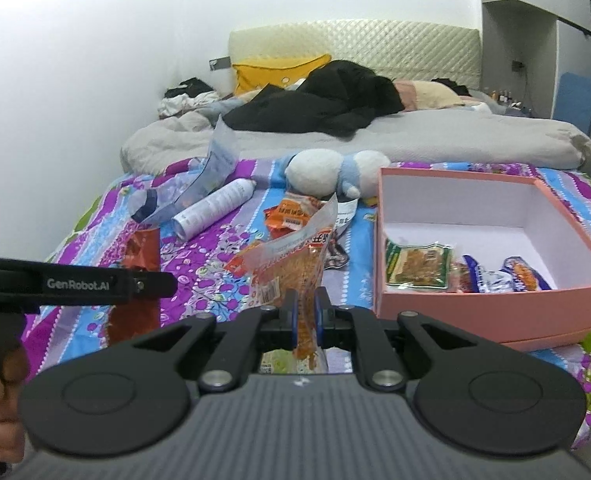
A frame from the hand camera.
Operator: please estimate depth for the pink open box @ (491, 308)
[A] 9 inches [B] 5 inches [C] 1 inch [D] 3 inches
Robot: [A] 9 inches
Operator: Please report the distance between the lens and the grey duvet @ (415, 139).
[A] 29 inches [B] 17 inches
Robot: [A] 29 inches
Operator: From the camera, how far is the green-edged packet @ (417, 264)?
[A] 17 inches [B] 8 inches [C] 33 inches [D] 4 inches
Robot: [A] 17 inches
